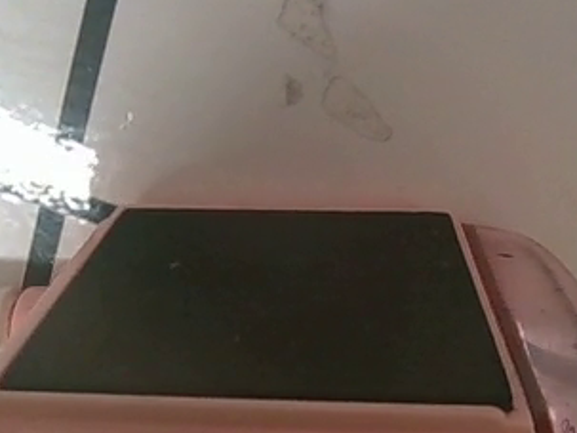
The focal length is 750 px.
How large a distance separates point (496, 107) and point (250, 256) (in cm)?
4.0

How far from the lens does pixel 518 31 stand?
0.10 m

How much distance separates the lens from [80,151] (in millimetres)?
109

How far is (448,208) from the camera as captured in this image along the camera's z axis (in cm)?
10.8

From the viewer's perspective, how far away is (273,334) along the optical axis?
0.235ft

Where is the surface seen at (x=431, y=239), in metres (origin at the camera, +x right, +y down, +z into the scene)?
(0.018, 0.003, 0.094)

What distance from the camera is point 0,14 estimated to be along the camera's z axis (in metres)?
0.10

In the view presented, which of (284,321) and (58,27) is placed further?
(58,27)

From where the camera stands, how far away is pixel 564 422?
0.213 ft

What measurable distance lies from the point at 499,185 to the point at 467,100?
1.3 cm

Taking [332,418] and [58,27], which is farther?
[58,27]

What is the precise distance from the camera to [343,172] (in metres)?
0.11

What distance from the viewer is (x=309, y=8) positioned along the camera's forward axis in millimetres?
99

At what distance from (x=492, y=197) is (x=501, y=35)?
0.074 ft

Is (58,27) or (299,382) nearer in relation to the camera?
(299,382)

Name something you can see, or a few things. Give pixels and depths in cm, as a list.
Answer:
- small pink box (259, 311): 7.6 cm

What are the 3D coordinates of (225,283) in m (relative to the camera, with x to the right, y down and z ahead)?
(-0.007, 0.007, 0.083)

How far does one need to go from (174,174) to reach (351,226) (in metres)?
0.03
